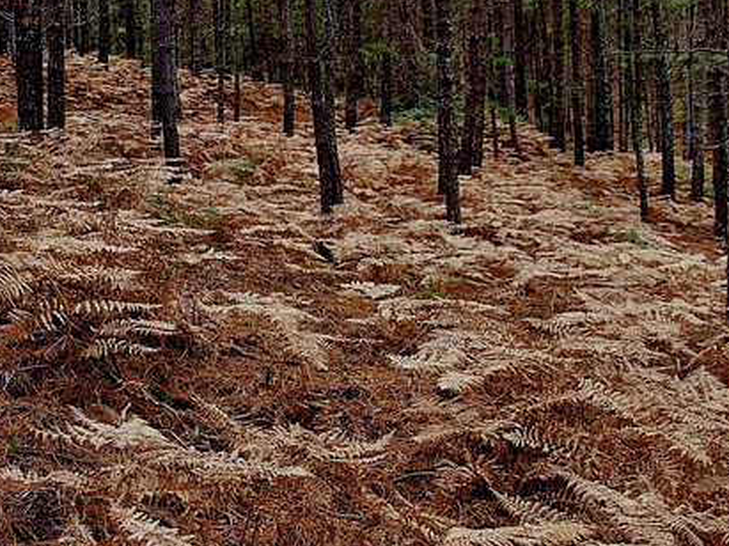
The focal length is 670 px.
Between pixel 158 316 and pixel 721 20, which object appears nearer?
pixel 158 316

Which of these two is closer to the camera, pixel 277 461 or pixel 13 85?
pixel 277 461

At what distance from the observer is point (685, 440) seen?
11.8 feet

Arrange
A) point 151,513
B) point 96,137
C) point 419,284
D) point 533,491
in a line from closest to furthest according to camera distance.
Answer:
1. point 151,513
2. point 533,491
3. point 419,284
4. point 96,137

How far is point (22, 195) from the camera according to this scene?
5495 mm

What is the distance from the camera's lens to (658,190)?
593 inches

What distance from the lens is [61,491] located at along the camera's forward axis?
2.93 metres

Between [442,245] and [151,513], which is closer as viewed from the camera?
[151,513]

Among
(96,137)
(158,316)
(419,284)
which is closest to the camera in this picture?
(158,316)

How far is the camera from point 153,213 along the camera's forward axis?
6.50m

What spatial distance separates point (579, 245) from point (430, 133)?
9152mm

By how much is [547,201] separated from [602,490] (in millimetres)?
8881

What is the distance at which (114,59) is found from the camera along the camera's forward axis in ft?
69.5

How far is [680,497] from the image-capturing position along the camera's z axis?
335 cm

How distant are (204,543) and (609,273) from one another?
5.27 m

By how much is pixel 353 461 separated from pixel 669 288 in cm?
466

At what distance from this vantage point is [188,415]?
3780 mm

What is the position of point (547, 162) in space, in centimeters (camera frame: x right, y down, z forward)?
(447, -278, 1656)

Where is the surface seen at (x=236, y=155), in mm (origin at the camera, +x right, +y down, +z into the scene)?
(-2117, -1964, 10835)

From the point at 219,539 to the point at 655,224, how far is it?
424 inches

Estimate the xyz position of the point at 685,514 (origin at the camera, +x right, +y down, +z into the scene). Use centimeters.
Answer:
(139, 103, 314)

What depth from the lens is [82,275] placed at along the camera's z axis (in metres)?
3.94

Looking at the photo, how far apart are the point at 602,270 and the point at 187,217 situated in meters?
4.24
